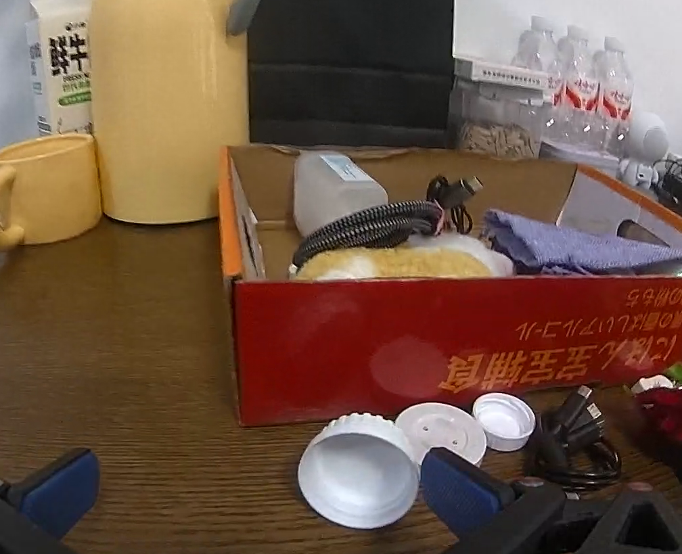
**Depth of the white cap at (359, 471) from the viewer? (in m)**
I'd say 0.170 m.

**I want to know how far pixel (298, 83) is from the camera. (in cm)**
I'd estimate 51.1 cm.

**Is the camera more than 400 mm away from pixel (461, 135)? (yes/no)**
Yes

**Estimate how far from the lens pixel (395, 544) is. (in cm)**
The camera is 15.9 cm from pixel (395, 544).

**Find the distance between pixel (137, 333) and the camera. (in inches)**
10.4 in, roughly.

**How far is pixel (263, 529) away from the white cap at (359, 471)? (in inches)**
Close to 1.6 in.

